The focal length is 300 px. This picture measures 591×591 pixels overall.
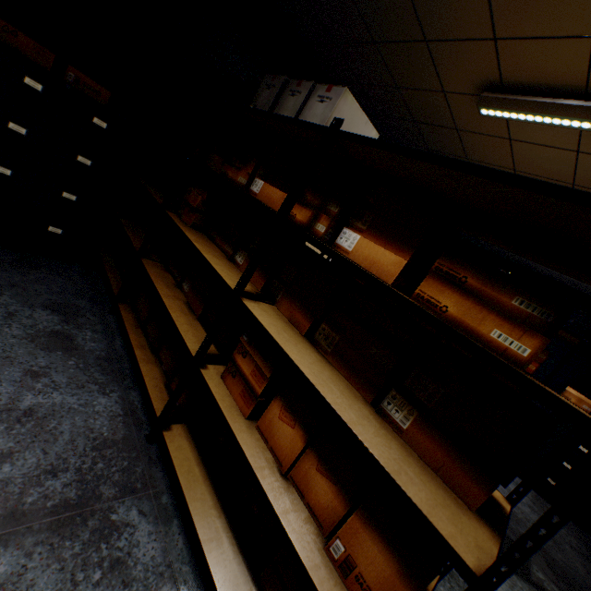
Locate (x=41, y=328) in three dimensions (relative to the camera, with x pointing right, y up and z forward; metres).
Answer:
(-1.58, -0.20, 1.84)

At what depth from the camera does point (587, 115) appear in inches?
70.5

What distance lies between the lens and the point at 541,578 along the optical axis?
249 cm

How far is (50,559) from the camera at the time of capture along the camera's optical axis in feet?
3.28

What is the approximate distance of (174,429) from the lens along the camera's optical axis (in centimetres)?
159

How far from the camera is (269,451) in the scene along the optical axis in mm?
1233

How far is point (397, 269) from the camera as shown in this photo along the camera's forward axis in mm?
1191

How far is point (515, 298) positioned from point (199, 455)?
5.15 feet

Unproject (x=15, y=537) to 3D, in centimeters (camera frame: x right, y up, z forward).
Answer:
(-95, -82, 100)

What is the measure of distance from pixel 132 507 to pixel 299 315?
1102 millimetres

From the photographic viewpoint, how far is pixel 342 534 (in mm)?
956

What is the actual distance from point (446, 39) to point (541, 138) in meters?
1.10

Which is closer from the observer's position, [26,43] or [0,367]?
[0,367]

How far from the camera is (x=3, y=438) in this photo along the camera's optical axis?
48.3 inches

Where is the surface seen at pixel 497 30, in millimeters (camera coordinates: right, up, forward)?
(1196, 1574, 1752)

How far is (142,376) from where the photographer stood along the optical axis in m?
1.80

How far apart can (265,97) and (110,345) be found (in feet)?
6.37

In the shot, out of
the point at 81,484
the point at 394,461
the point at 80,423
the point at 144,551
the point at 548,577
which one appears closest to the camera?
the point at 394,461

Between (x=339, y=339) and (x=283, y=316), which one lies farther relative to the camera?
(x=283, y=316)

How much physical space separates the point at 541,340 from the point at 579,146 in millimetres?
2282

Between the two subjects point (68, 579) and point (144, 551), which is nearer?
point (68, 579)

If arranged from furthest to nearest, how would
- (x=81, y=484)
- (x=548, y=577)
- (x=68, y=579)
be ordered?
(x=548, y=577) > (x=81, y=484) > (x=68, y=579)

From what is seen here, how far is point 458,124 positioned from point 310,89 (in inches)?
74.8
